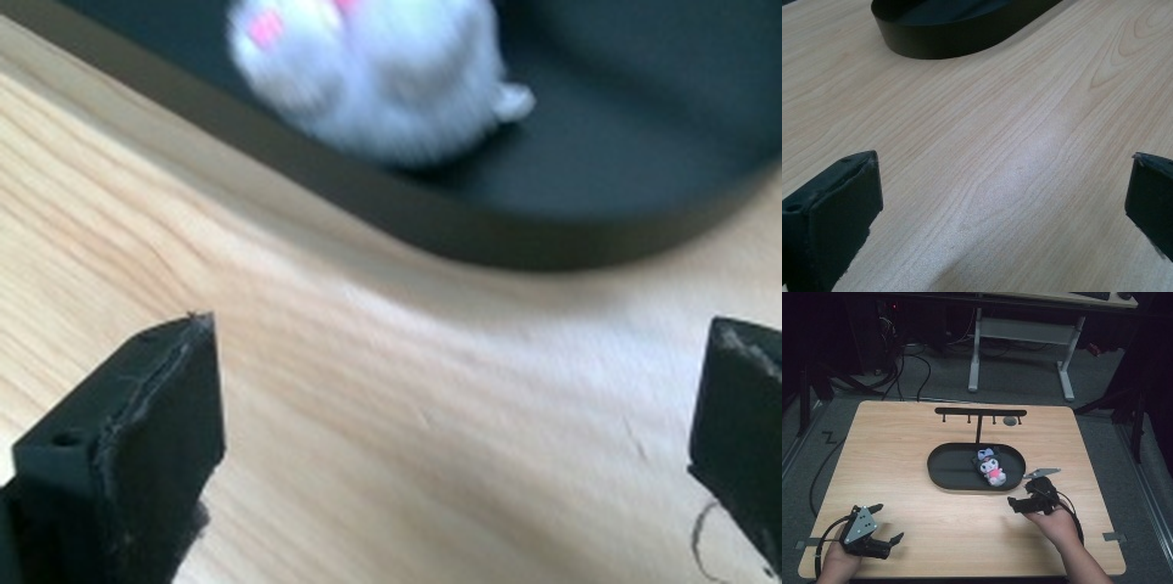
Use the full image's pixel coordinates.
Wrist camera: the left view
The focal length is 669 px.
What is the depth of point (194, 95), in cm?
15.8
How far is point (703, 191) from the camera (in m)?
0.162
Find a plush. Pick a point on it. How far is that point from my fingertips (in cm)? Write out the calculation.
Where the fingertips would meet: pixel (456, 371), depth ≈ 11.2 cm
Plush: pixel (399, 58), depth ≈ 12.8 cm
Ahead = object depth - fingertip depth = 12.8 - 11.2 = 1.6 cm
Right of the fingertips ≈ -0.9 cm
Down from the fingertips ≈ -5.9 cm
Distance = √(ahead² + right² + down²) = √(1.6² + (-0.9)² + (-5.9)²) = 6.2 cm
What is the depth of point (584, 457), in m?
0.144
